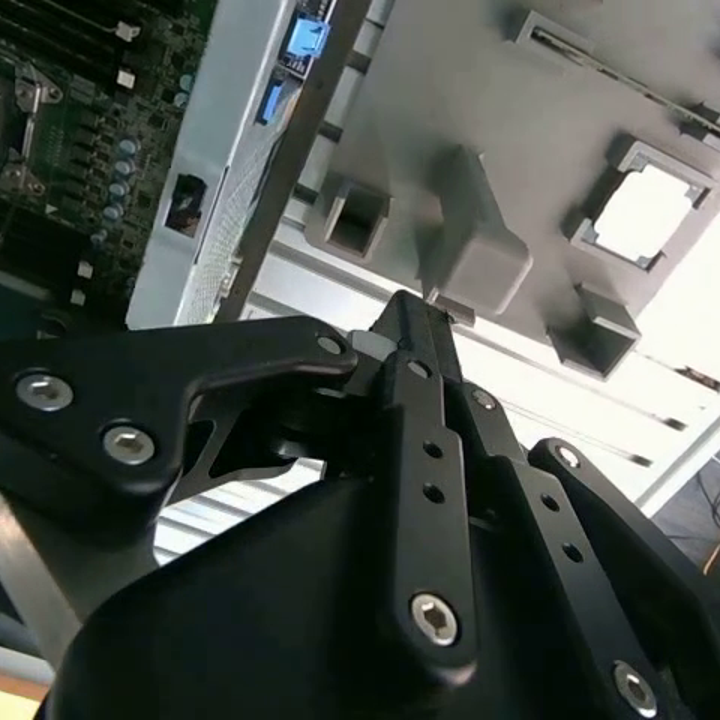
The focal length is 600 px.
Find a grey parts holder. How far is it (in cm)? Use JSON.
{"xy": [543, 86], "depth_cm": 31.3}
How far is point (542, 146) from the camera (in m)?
0.329
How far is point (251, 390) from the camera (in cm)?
9.7
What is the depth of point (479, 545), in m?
0.089
